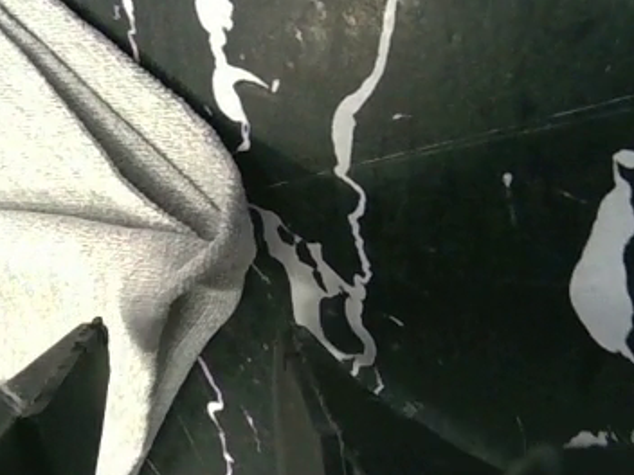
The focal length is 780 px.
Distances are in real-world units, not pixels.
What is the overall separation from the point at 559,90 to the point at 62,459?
0.083 meters

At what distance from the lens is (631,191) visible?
0.103m

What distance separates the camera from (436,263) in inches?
5.06

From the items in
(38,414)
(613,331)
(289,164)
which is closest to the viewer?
(38,414)

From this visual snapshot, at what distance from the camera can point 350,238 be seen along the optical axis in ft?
0.452

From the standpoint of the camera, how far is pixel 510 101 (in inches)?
4.22

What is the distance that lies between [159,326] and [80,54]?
0.202 ft

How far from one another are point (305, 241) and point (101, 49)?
0.056 meters

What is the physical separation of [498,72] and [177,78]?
0.213 ft

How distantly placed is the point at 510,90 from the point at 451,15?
1.3cm

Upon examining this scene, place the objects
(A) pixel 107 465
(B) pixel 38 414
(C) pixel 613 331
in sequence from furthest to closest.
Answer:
(A) pixel 107 465 → (C) pixel 613 331 → (B) pixel 38 414

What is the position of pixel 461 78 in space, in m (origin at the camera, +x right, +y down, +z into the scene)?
(0.019, -0.022, 0.110)

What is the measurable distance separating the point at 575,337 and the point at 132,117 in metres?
0.092

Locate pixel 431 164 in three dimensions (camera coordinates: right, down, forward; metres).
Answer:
(0.017, -0.011, 0.120)

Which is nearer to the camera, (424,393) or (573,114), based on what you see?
(573,114)

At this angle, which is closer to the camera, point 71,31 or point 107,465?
point 71,31

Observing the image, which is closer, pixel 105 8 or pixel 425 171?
pixel 425 171

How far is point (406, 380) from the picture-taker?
14.6 cm

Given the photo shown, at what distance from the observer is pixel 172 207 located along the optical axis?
160 mm

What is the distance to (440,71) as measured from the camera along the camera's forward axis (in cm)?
11.1

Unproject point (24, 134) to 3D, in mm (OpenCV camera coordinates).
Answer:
(-72, -25, 184)

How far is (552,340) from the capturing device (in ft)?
0.398

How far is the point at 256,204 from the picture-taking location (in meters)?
0.149
